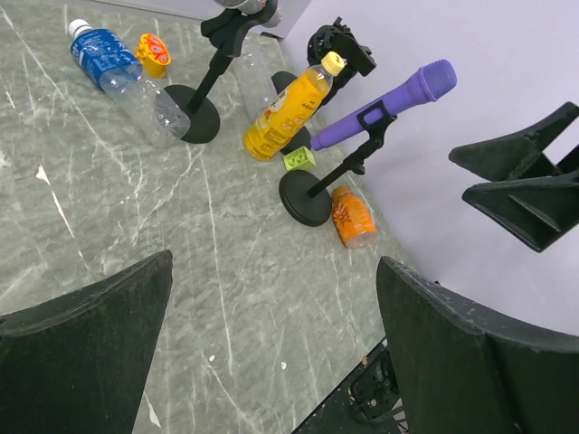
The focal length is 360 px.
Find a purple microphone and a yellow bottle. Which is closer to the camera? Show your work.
Purple microphone: pixel (390, 103), depth ≈ 49.1 cm
Yellow bottle: pixel (280, 113), depth ≈ 56.0 cm
Compare the depths: 49.1 < 56.0
Answer: purple microphone
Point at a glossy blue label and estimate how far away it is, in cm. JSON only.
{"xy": [95, 50], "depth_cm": 47.7}
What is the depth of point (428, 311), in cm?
9.2
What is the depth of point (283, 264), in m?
0.564
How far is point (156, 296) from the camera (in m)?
0.131
